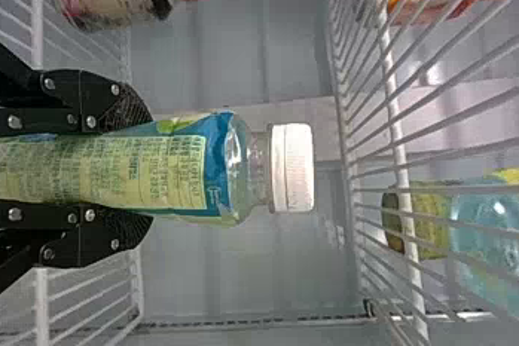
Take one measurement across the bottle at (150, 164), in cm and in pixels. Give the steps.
True span ≈ 4.1 cm
Edge pixels: (150, 123), (150, 214)
Span in the image = 214 - 123 = 91 px
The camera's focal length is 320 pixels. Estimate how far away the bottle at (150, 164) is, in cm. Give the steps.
Distance = focal length × true span / span in the image = 320 × 4.1 / 91 = 14.4 cm
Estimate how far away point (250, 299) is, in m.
0.41
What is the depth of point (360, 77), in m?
0.42
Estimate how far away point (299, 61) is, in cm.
44.7
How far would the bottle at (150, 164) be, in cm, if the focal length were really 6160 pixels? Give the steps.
Distance = focal length × true span / span in the image = 6160 × 4.1 / 91 = 277.5 cm
